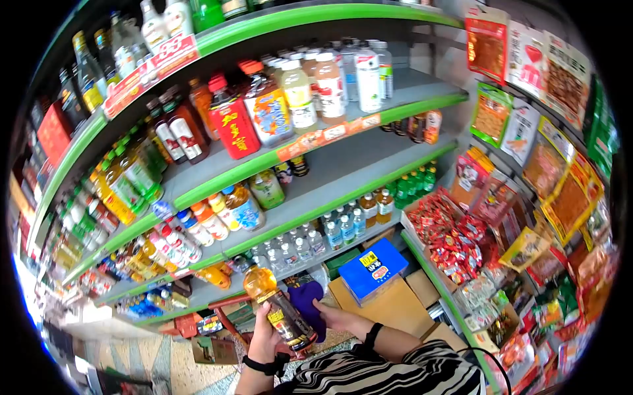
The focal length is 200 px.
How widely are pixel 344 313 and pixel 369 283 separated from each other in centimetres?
41.7

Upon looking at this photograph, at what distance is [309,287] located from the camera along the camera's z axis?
18.68 inches

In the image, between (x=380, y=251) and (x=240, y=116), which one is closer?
(x=240, y=116)

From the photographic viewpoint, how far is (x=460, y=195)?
74.1 cm

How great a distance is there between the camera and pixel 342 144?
2.698 ft

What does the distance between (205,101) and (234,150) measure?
20.3 cm

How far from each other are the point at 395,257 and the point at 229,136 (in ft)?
2.711

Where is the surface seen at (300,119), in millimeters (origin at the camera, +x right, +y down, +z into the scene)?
(-38, -192, 472)

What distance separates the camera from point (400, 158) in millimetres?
807

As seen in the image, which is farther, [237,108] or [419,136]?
[419,136]

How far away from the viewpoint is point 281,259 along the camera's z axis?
2.893 feet

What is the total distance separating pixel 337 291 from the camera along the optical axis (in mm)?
1075

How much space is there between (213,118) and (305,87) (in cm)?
22.1

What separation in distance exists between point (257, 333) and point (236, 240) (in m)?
0.416

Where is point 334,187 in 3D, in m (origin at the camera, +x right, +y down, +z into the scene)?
(0.072, -0.040, 0.779)

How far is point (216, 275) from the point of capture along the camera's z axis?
81.8 centimetres

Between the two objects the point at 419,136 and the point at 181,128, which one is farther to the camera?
the point at 419,136

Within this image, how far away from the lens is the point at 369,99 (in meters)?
0.509

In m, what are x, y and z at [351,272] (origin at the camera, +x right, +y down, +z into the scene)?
(0.163, 0.346, 0.884)

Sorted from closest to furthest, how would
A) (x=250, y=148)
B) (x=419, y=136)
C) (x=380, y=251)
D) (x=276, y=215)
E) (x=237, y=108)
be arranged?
(x=237, y=108)
(x=250, y=148)
(x=276, y=215)
(x=419, y=136)
(x=380, y=251)

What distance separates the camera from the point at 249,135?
0.461 m

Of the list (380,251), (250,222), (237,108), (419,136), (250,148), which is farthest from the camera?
(380,251)

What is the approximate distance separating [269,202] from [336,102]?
410 mm
